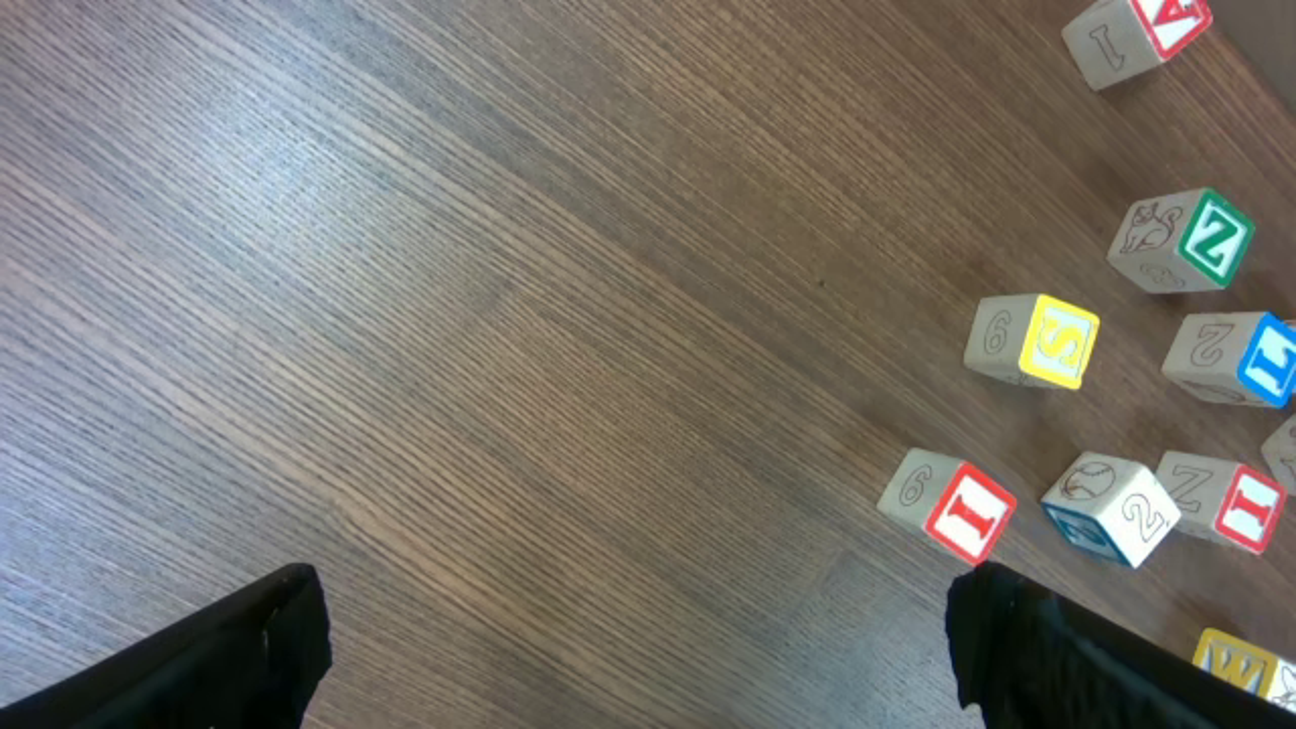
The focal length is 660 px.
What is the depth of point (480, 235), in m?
0.225
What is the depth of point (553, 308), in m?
0.232
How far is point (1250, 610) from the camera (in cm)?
30.8
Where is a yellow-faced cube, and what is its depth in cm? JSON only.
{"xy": [1033, 337], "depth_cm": 24.0}
